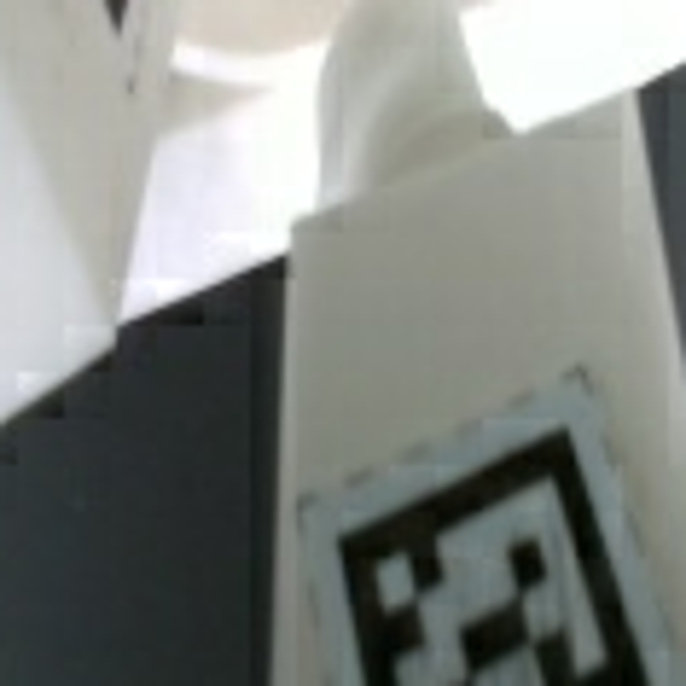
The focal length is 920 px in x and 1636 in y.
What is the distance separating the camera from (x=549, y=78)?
17.4cm

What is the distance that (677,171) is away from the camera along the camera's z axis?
8.80 inches

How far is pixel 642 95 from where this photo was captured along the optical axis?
0.214 metres

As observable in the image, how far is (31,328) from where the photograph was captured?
0.099 metres

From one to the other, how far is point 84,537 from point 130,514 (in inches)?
0.46

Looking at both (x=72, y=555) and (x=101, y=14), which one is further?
(x=72, y=555)

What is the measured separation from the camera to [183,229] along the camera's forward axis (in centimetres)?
17.3

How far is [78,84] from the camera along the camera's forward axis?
4.02 inches

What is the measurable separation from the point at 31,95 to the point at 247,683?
0.187 meters

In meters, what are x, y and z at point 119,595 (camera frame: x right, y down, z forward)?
(-0.058, 0.037, 0.247)

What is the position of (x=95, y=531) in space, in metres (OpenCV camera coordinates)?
(-0.061, 0.027, 0.237)

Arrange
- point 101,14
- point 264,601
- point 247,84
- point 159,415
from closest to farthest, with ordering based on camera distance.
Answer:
point 101,14 → point 247,84 → point 159,415 → point 264,601

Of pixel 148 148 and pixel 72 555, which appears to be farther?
pixel 72 555

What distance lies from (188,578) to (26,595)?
0.039m

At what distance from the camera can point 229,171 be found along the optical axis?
17.1cm

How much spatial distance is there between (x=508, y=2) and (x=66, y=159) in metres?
0.094

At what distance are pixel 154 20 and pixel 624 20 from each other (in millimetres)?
94

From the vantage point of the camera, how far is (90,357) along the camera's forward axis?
102mm

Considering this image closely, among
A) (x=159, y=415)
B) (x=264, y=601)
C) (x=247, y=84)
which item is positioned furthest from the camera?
(x=264, y=601)

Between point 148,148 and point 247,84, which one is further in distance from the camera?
point 247,84

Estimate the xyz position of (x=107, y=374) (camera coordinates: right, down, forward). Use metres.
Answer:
(-0.054, 0.004, 0.220)

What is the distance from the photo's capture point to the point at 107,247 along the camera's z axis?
103mm

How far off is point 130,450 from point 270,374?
3.5 centimetres
